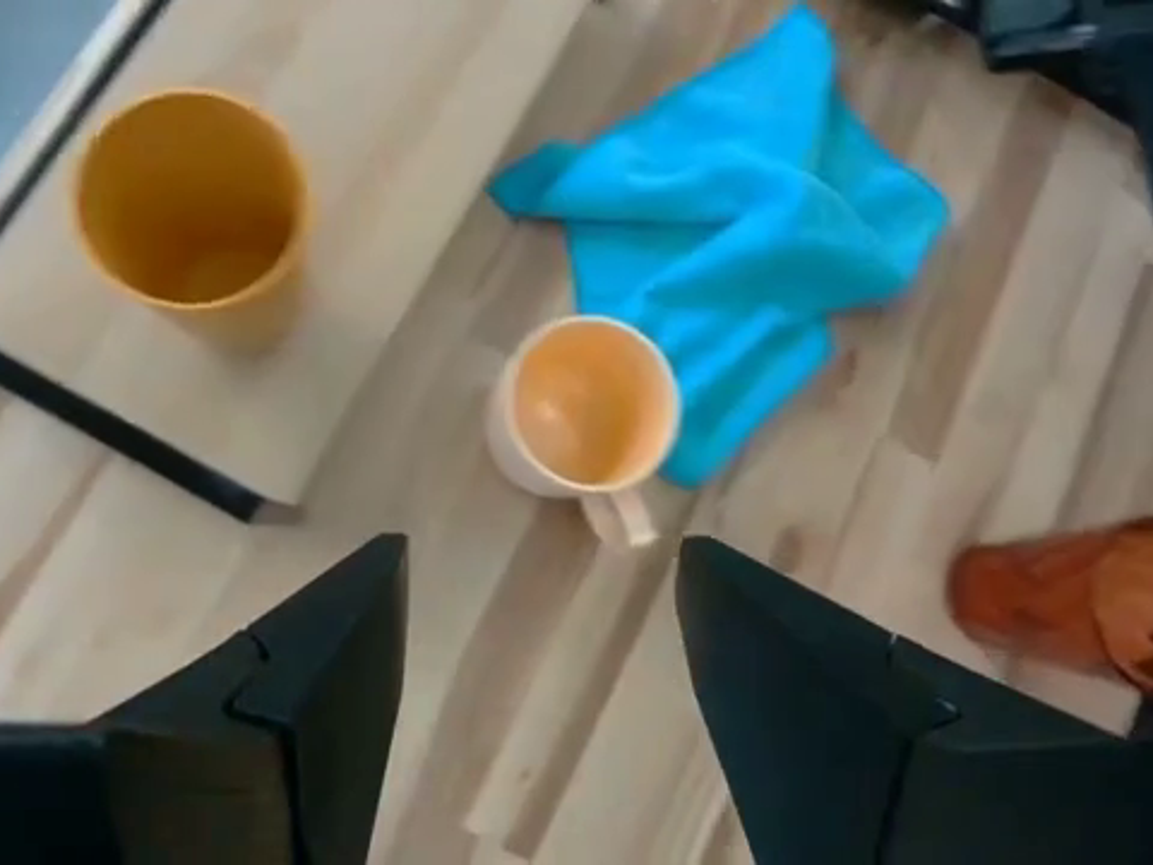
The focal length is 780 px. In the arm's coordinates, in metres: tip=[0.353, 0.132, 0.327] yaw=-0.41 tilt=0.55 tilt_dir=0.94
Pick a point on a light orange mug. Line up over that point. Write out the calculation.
Light orange mug: at (589, 412)
Going straight down, the gripper lands at: (426, 582)
Offset right in the image ≈ 0.090 m
Offset up in the image ≈ 0.096 m
Image right, in the arm's axes = (cos(yaw), sin(yaw)) = (cos(-0.41), sin(-0.41)) = (0.917, -0.399)
Image up, in the arm's axes = (-sin(yaw), cos(yaw)) = (0.399, 0.917)
Move = offset right × image right + offset up × image up = 0.090 × (0.917, -0.399) + 0.096 × (0.399, 0.917) = (0.121, 0.052) m
New position = tip + move = (0.353, 0.132) + (0.121, 0.052) = (0.474, 0.184) m
Length of the move = √(0.121² + 0.052²) = 0.132 m
Lined up already (within 0.02 m)? 0.132 ≥ 0.02, so no
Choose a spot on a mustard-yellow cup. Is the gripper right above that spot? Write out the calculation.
Mustard-yellow cup: at (188, 198)
Going straight down, the gripper lands at: (426, 582)
Offset right in the image ≈ -0.116 m
Offset up in the image ≈ 0.170 m
Image right, in the arm's axes = (cos(yaw), sin(yaw)) = (cos(-0.41), sin(-0.41)) = (0.917, -0.399)
Image up, in the arm's axes = (-sin(yaw), cos(yaw)) = (0.399, 0.917)
Move = offset right × image right + offset up × image up = -0.116 × (0.917, -0.399) + 0.170 × (0.399, 0.917) = (-0.039, 0.202) m
New position = tip + move = (0.353, 0.132) + (-0.039, 0.202) = (0.314, 0.334) m
Length of the move = √((-0.039)² + 0.202²) = 0.206 m
Lined up (within 0.02 m)? 0.206 ≥ 0.02, so no
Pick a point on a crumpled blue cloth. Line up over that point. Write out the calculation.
Crumpled blue cloth: at (745, 217)
Going straight down, the gripper lands at: (426, 582)
Offset right in the image ≈ 0.188 m
Offset up in the image ≈ 0.217 m
Image right, in the arm's axes = (cos(yaw), sin(yaw)) = (cos(-0.41), sin(-0.41)) = (0.917, -0.399)
Image up, in the arm's axes = (-sin(yaw), cos(yaw)) = (0.399, 0.917)
Move = offset right × image right + offset up × image up = 0.188 × (0.917, -0.399) + 0.217 × (0.399, 0.917) = (0.259, 0.124) m
New position = tip + move = (0.353, 0.132) + (0.259, 0.124) = (0.612, 0.256) m
Length of the move = √(0.259² + 0.124²) = 0.287 m
Lined up already (within 0.02 m)? 0.287 ≥ 0.02, so no
